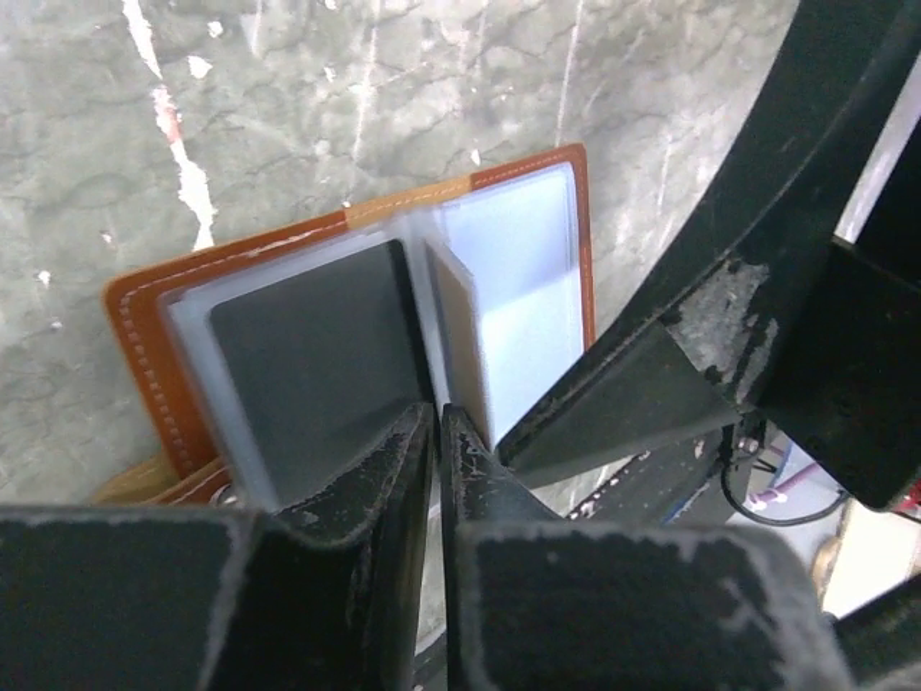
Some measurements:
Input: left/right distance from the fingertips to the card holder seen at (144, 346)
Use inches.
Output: 2.7 inches left
